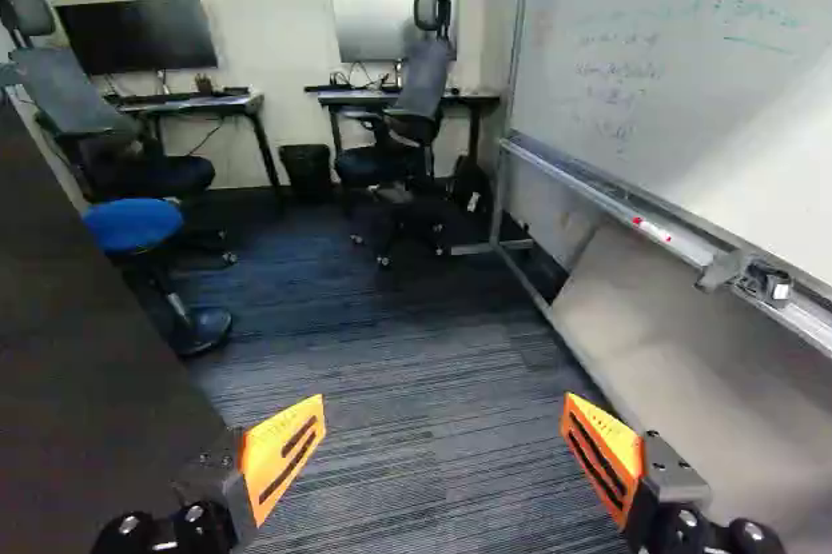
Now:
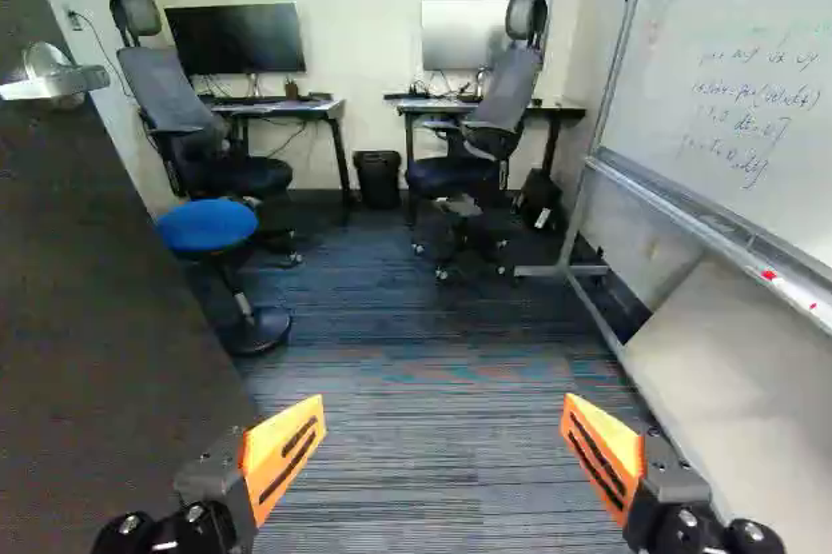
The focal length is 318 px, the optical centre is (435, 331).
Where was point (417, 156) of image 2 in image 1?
[345, 147]
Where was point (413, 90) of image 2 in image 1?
[333, 81]
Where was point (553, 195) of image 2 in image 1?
[482, 180]
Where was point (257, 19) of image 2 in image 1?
[159, 16]
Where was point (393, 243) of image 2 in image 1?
[331, 236]
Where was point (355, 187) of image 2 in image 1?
[286, 183]
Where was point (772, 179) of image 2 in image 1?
[635, 143]
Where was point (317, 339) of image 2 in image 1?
[262, 334]
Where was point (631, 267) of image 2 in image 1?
[551, 238]
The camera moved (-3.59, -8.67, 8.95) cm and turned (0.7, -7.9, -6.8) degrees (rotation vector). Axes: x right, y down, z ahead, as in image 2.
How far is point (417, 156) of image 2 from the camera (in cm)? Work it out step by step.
In image 1: (345, 147)
Lens distortion: small
With the camera's turn undone = (345, 147) rotated by (-0.7, 7.9, 6.8) degrees = (412, 150)
Disparity in y = 150 - 156 = -6 px, too small to triangulate
Depth: about 260.5 cm
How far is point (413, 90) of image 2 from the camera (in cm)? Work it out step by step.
In image 1: (333, 81)
Lens distortion: small
With the camera's turn undone = (333, 81) rotated by (-0.7, 7.9, 6.8) degrees = (409, 87)
Disparity in x = 409 - 413 = -4 px, too small to triangulate
Depth: about 227.4 cm
